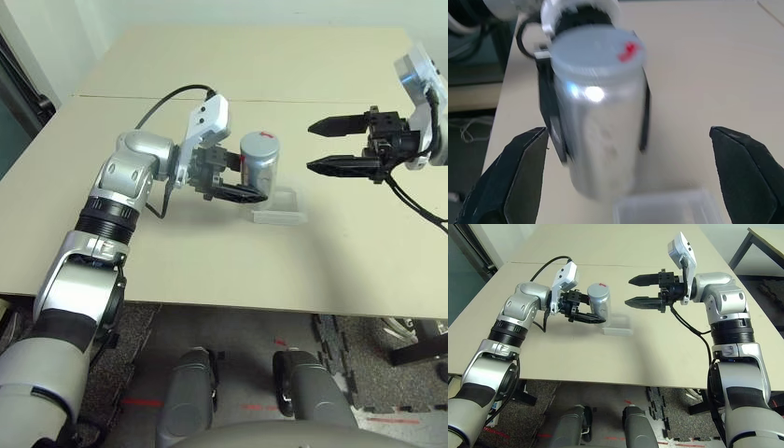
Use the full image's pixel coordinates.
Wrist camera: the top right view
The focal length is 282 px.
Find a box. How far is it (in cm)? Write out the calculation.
Position in the image: (673, 218)
Opposite edges: (615, 223), (722, 219)
Size in the image = sqrt((722 - 615)**2 + (223 - 219)**2) = 107 px
Real size ~ 11.1 cm
Distance from the camera = focal length * real size / size in the image = 282 * 11.1 / 107 = 29.3 cm
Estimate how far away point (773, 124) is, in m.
0.411
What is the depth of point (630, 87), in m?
0.145
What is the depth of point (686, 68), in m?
0.518
